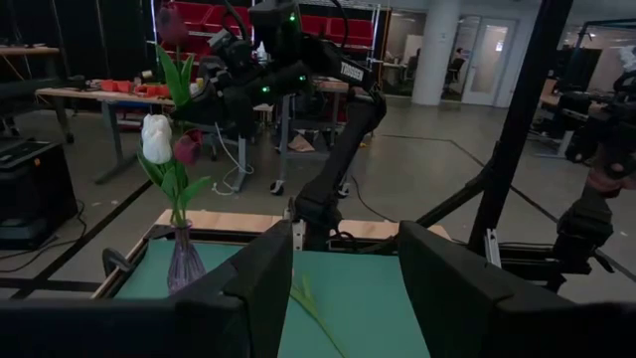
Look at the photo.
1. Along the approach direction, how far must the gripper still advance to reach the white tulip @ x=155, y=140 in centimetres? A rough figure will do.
31 centimetres.
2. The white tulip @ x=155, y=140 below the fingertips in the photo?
No.
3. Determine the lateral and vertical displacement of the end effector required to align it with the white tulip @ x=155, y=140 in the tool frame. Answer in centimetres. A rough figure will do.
23 centimetres to the left, then 4 centimetres down.
